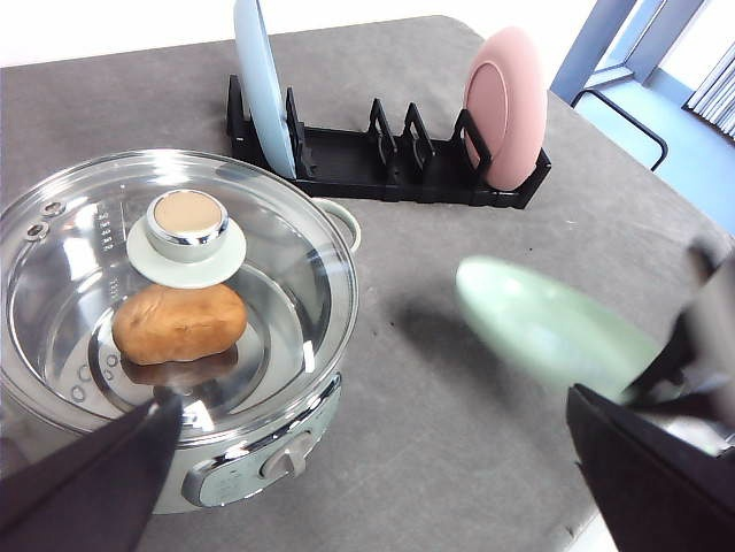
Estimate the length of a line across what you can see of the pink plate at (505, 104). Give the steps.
Actual size ≈ 19.6 cm
Opposite edges: (505, 28), (505, 190)
Size in the image = 190 − 28 = 162 px
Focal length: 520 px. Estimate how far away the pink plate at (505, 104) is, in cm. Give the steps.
Distance from the camera = focal length × actual size ÷ size in the image = 520 × 19.6 ÷ 162 = 62.9 cm
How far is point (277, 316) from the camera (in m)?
0.477
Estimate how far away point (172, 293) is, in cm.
38.5
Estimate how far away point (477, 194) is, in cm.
71.3
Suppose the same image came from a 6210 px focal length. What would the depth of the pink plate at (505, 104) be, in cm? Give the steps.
Distance from the camera = focal length × actual size ÷ size in the image = 6210 × 19.6 ÷ 162 = 751.3 cm
